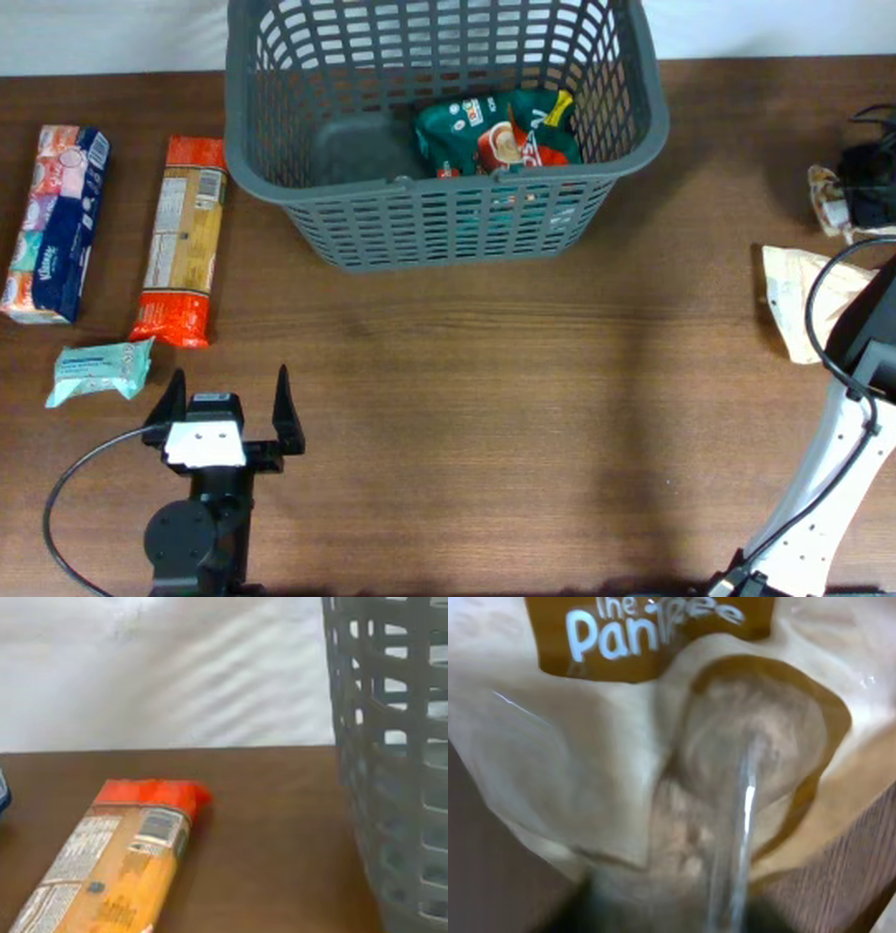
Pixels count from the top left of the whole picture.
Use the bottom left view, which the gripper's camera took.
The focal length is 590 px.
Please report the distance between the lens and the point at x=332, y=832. 0.463 m
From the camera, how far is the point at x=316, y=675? 0.590 m
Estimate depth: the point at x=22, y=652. 0.615 m
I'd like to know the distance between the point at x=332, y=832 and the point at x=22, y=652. 0.360 m
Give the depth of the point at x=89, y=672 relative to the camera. 0.615 m
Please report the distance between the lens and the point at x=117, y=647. 0.601 m
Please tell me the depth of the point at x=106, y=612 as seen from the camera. 0.588 m
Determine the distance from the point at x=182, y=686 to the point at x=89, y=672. 0.092 m
